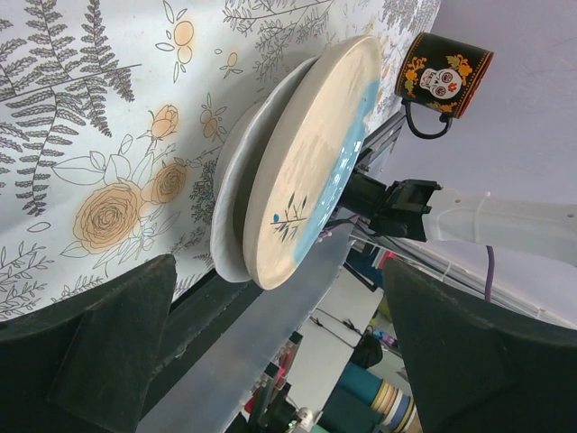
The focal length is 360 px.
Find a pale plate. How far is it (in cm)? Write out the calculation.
Pixel: (315, 143)
Edges: (255, 280), (362, 36)
Apparent span = √((362 - 255)² + (280 - 36)²) = 266 px
Actual span ≈ 17.2 cm
Depth = focal length · actual span / apparent span = 360 · 17.2 / 266 = 23.3 cm
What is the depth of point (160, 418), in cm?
38.0
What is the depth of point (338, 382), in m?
2.423
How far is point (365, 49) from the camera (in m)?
0.251
